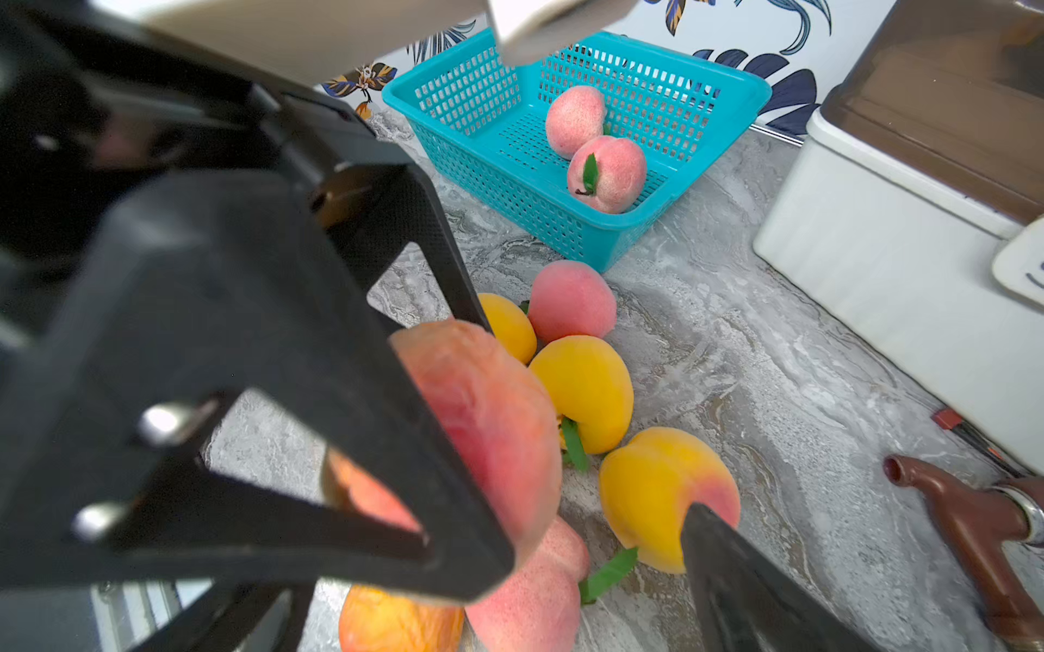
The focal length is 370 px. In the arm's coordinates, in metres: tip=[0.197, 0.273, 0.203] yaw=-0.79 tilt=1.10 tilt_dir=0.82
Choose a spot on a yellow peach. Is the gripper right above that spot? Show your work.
Yellow peach: at (582, 372)
Going straight down, the gripper lands at: (522, 566)
Offset right in the image ≈ 0.042 m
Offset up in the image ≈ 0.105 m
Image right, in the arm's axes = (cos(yaw), sin(yaw)) = (cos(-0.79), sin(-0.79)) = (0.704, -0.710)
Image up, in the arm's axes = (-sin(yaw), cos(yaw)) = (0.710, 0.704)
Move = offset right * image right + offset up * image up = 0.042 * (0.704, -0.710) + 0.105 * (0.710, 0.704) = (0.104, 0.044) m
Goal = tip + move = (0.197, 0.273) + (0.104, 0.044) = (0.301, 0.317) m
Length of the move = sqrt(0.104^2 + 0.044^2) = 0.113 m
Lined up (within 0.02 m)? 0.113 >= 0.02, so no
